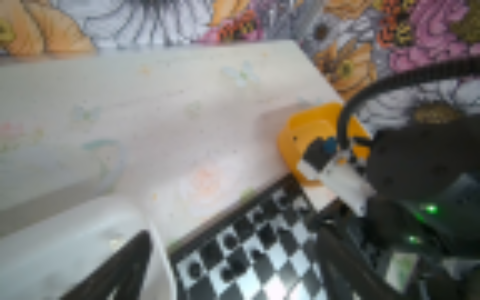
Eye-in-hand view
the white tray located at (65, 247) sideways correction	21.9 cm left
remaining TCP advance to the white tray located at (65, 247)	8.2 cm
